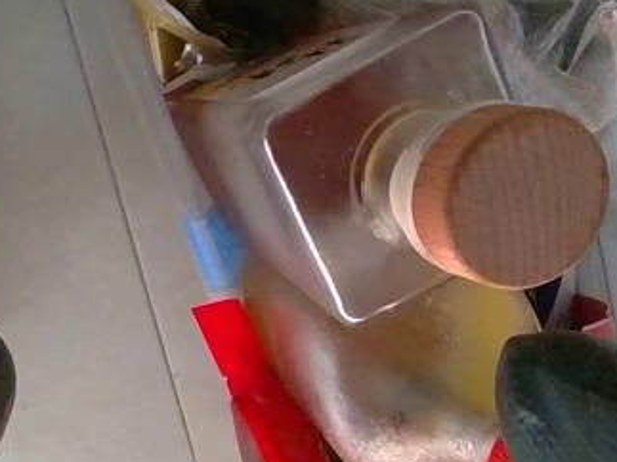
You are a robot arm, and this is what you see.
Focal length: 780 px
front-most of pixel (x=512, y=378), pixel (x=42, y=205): pixel (x=512, y=378)
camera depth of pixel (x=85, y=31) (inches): 20.4
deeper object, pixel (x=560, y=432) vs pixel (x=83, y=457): pixel (x=83, y=457)
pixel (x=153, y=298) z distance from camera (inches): 22.6
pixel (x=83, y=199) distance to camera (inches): 21.4
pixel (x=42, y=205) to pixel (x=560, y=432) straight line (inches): 19.6
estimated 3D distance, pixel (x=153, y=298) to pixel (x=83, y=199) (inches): 3.6
